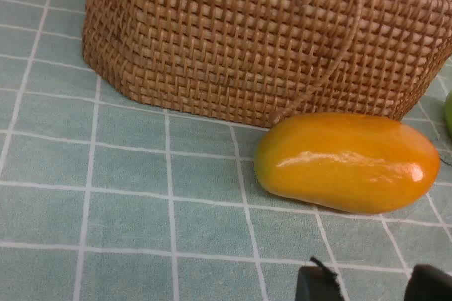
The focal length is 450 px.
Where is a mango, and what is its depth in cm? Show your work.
Pixel: (345, 162)
Opposite edges: (256, 150), (437, 174)
Apparent size = √((437 - 256)² + (174 - 150)²) = 183 px
Physical size ≈ 11.1 cm
Distance from the camera = focal length × physical size / apparent size = 450 × 11.1 / 183 = 27.3 cm
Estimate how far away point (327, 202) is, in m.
0.276
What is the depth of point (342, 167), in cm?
26.0
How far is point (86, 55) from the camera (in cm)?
33.7
